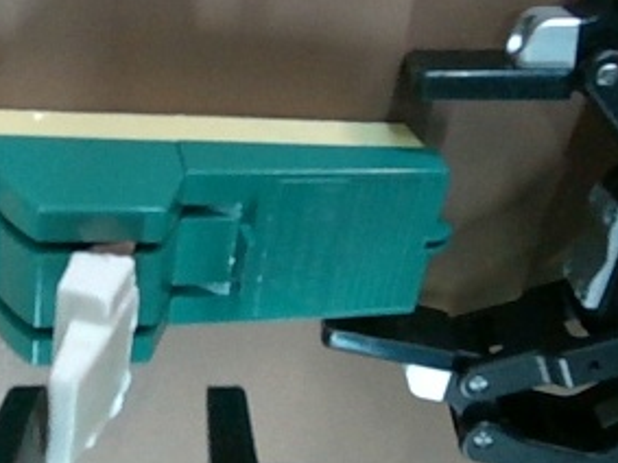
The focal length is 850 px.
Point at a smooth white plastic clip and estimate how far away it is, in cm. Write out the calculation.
Position in the image: (97, 293)
Edges: (83, 451), (102, 255)
Size in pixels = sqrt((102 - 83)^2 + (451 - 255)^2) = 197 px
Real size: about 3.7 cm
Depth = focal length * real size / size in pixels = 850 * 3.7 / 197 = 16.0 cm
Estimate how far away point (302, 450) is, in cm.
27.6
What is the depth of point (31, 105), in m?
0.209
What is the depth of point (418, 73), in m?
0.204
